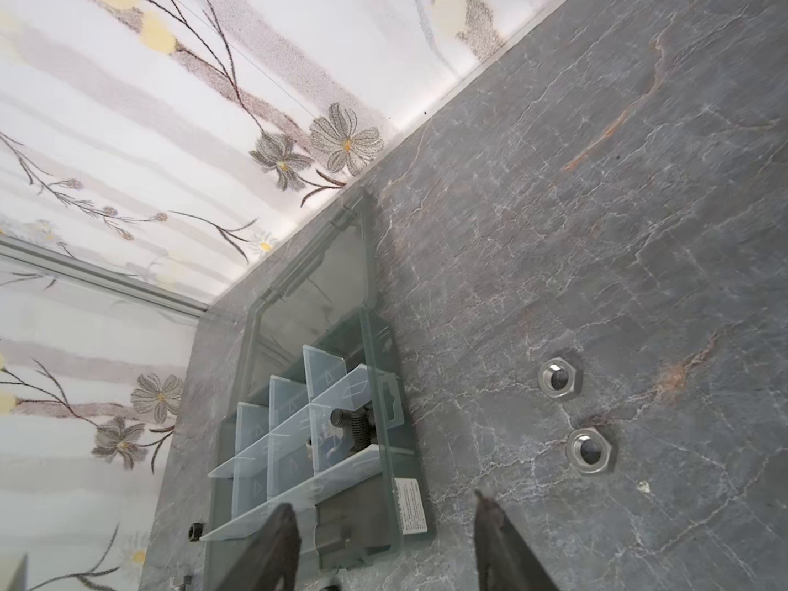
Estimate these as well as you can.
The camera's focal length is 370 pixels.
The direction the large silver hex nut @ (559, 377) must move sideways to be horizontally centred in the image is left.
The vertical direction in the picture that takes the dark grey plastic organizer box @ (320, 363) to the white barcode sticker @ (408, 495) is down.
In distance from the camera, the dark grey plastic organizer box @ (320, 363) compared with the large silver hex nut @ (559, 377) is farther.
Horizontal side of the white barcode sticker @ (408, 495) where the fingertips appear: left
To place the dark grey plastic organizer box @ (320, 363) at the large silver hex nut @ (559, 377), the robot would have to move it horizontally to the right in the image.
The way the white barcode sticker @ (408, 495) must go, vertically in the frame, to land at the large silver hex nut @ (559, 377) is up.
